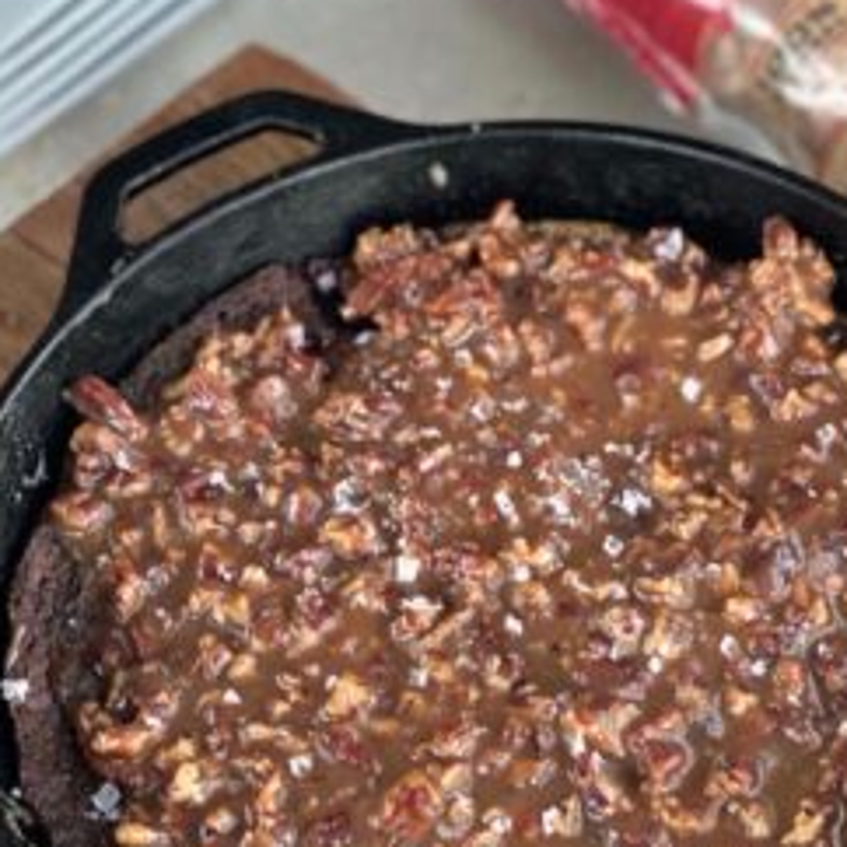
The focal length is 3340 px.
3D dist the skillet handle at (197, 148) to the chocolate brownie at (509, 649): 175 mm
